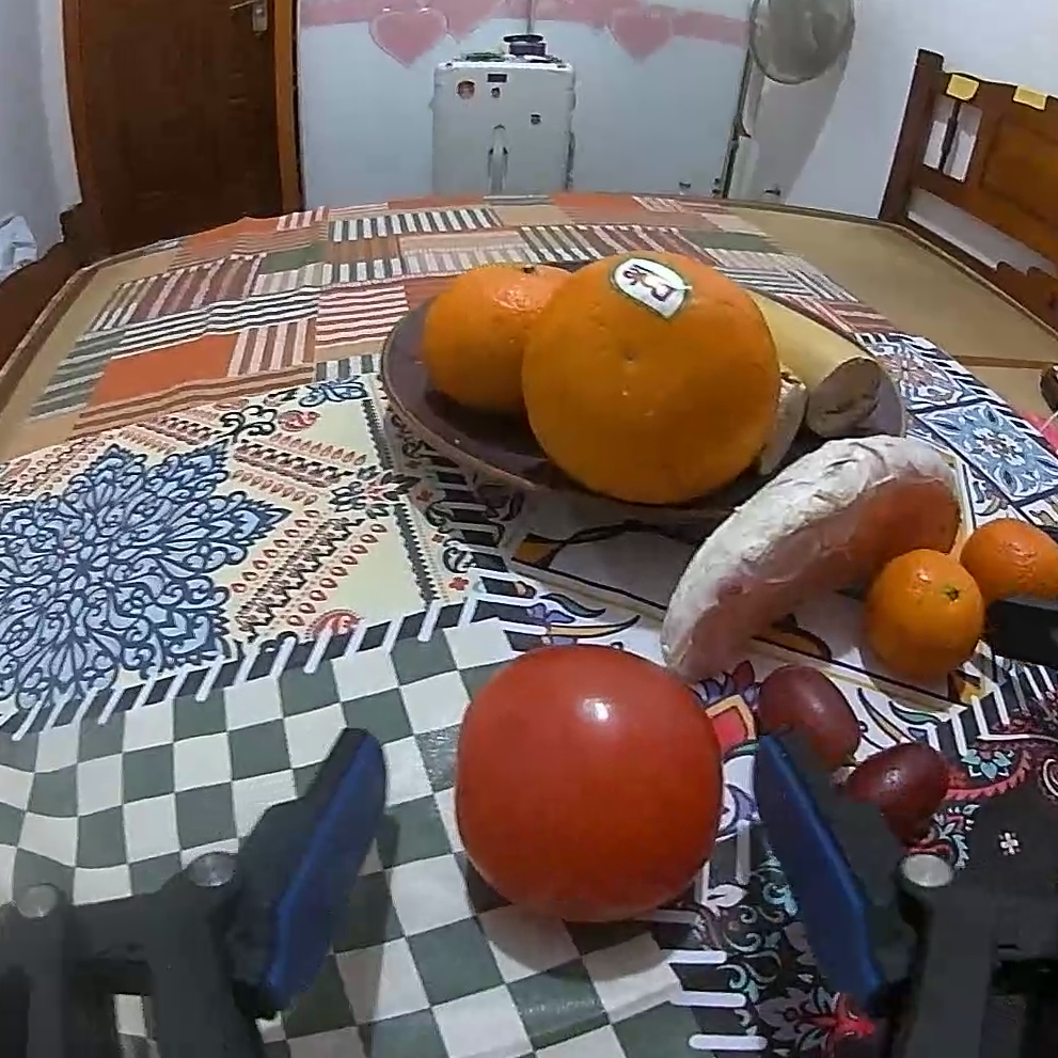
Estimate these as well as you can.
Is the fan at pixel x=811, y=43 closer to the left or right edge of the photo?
Right.
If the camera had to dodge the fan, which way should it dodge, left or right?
Left.
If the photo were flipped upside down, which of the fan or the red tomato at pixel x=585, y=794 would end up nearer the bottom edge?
The fan.
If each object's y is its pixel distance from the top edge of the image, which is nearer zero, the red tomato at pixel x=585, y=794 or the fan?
The fan.
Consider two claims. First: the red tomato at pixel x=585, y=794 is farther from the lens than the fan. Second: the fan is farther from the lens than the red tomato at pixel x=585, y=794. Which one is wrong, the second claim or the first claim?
The first claim.
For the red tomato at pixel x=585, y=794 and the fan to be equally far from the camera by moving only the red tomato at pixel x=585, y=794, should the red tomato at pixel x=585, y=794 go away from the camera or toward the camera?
Away from the camera.
